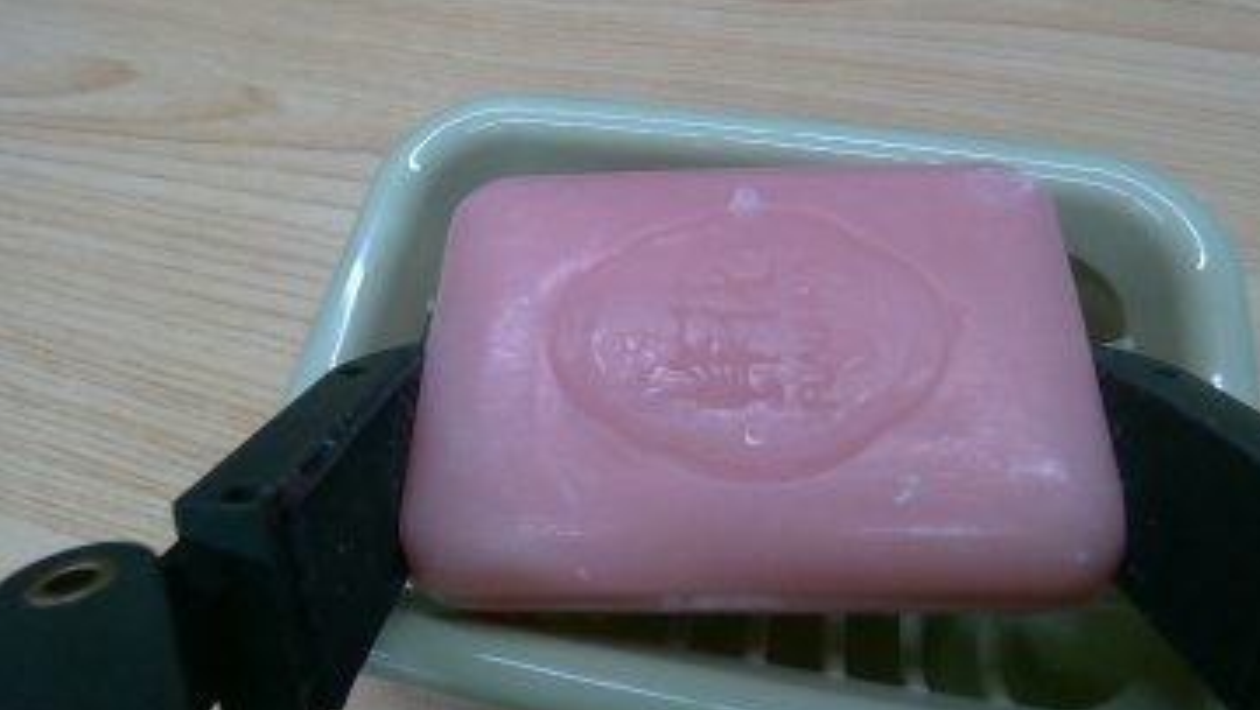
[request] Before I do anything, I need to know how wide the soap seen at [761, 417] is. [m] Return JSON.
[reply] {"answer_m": 0.067}
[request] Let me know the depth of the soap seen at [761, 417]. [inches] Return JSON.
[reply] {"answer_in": 3.2}
